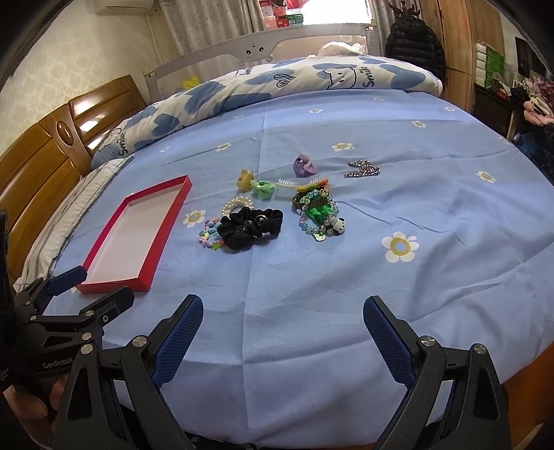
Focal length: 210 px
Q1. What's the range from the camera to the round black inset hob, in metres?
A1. This photo doesn't show any round black inset hob.

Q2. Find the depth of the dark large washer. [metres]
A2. I don't see any dark large washer in this image.

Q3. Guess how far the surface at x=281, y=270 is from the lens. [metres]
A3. 0.239 metres

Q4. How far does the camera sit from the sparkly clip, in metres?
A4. 0.361 metres

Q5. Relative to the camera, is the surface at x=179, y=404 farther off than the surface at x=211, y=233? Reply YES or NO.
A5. NO

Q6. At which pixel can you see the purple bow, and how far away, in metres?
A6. x=305, y=164, 0.381 metres

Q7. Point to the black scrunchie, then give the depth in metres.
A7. x=250, y=221, 0.285 metres

